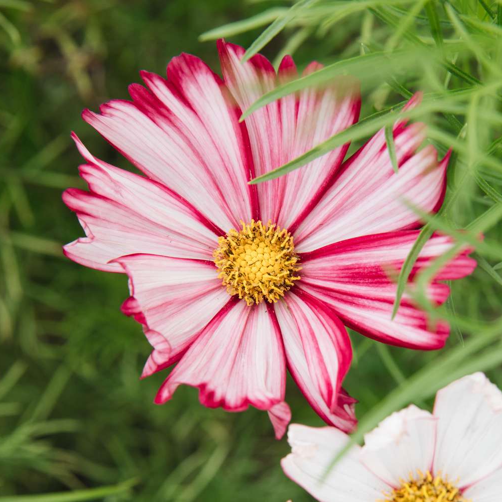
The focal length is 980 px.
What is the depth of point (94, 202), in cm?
17.8
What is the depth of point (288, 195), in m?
0.19
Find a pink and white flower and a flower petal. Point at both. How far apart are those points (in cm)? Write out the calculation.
Pink and white flower: pixel (258, 230), depth ~ 19.2 cm
Flower petal: pixel (289, 129), depth ~ 17.8 cm
Offset across the image ~ 1.9 cm
Depth offset = 19.2 - 17.8 = 1.4 cm
Distance = sqrt(offset across the image**2 + depth offset**2) = sqrt(1.9**2 + 1.4**2) = 2.4 cm
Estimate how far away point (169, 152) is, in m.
0.18
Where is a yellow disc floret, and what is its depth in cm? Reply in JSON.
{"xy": [257, 262], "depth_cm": 18.8}
